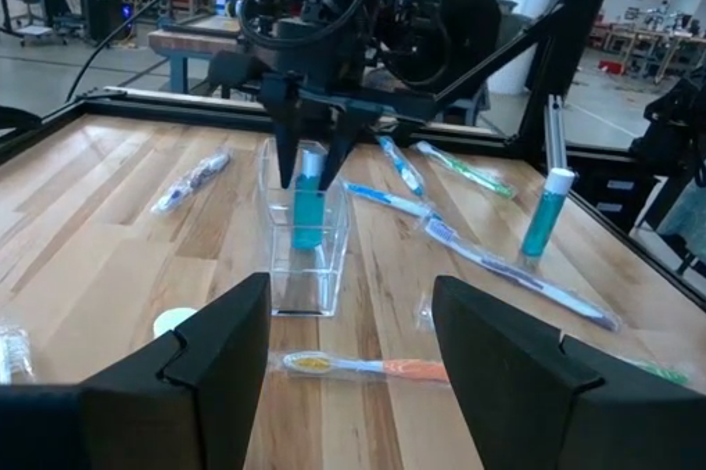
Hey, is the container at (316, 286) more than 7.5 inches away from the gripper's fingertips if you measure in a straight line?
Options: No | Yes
Yes
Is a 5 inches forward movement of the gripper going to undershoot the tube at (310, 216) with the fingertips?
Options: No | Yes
Yes
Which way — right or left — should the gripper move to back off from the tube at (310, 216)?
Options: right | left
right
